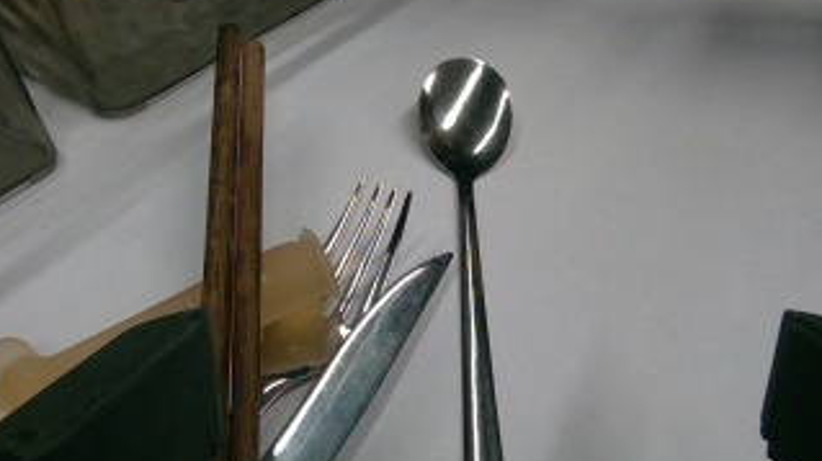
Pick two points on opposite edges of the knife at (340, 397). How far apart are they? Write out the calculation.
Physical size ≈ 1.4 cm
Edges: (318, 383), (364, 412)
Apparent size = √((364 - 318)² + (412 - 383)²) = 54 px
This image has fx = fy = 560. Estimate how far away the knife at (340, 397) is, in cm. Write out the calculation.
Distance from the camera = focal length × physical size / apparent size = 560 × 1.4 / 54 = 14.5 cm
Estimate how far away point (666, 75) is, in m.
0.270
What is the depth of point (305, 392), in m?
0.140
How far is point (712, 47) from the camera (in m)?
0.295
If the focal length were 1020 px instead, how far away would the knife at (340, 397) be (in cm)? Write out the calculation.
Distance from the camera = focal length × physical size / apparent size = 1020 × 1.4 / 54 = 26.4 cm
